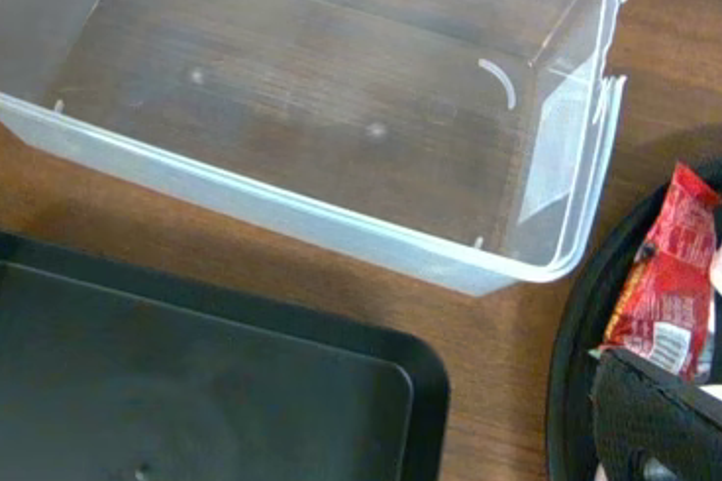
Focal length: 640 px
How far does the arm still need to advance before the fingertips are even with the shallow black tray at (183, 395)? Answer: Roughly 0.172 m.
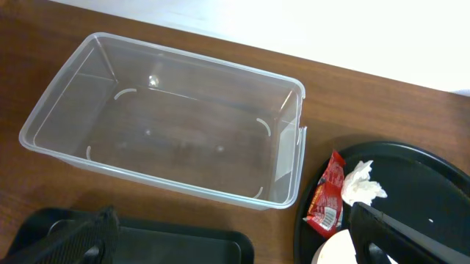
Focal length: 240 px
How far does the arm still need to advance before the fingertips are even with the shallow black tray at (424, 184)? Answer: Roughly 0.252 m.
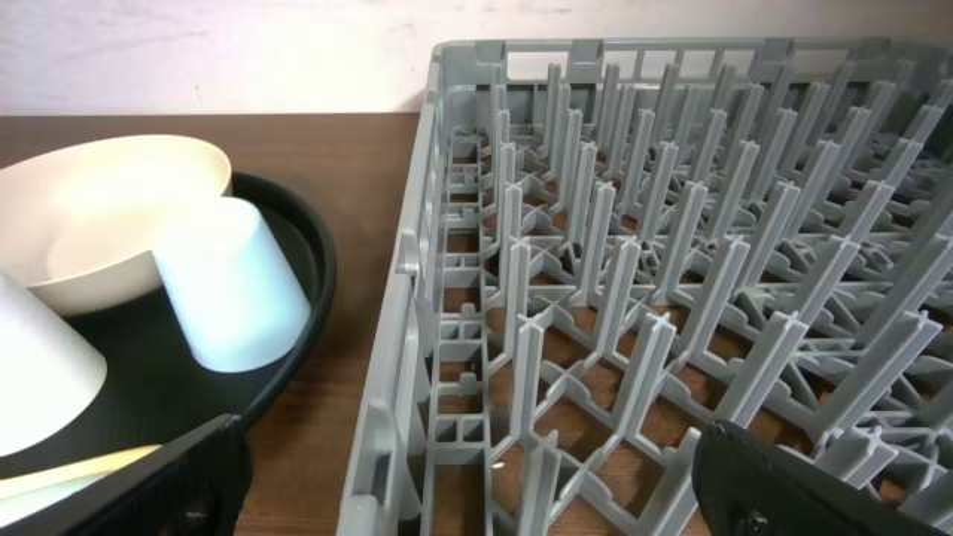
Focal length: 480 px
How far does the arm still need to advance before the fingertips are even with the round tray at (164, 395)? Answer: Roughly 0.148 m.
